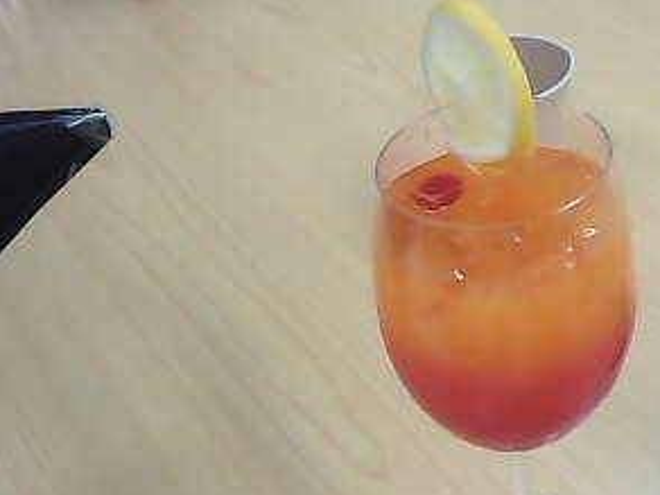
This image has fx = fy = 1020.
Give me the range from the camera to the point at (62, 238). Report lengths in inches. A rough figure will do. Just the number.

26

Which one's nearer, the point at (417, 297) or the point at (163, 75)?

point at (417, 297)

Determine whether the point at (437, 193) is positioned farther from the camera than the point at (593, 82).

Nope.

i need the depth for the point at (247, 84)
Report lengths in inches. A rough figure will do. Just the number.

30

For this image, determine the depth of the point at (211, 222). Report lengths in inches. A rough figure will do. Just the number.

25

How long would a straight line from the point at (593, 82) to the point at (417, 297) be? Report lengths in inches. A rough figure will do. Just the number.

18

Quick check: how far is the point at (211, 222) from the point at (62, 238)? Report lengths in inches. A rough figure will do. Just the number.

4

